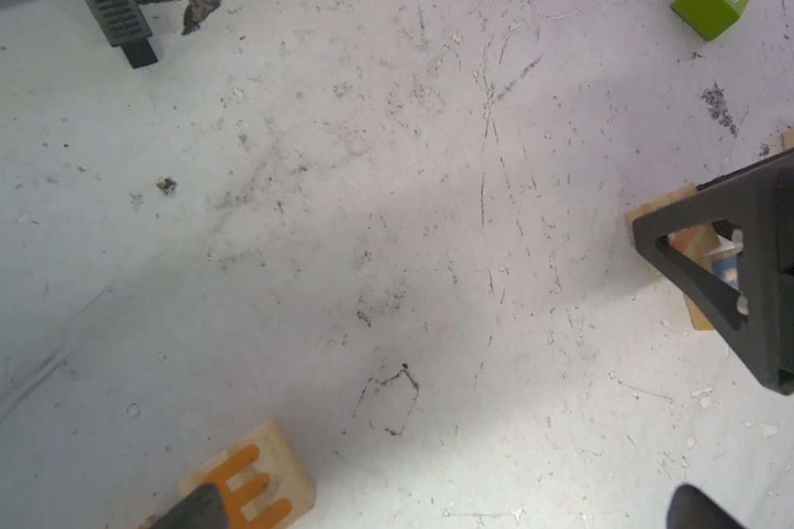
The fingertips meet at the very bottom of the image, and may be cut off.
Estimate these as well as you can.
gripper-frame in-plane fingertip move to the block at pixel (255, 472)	left: 2.4 inches, down: 1.2 inches
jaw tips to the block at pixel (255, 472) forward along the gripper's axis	1.3 inches
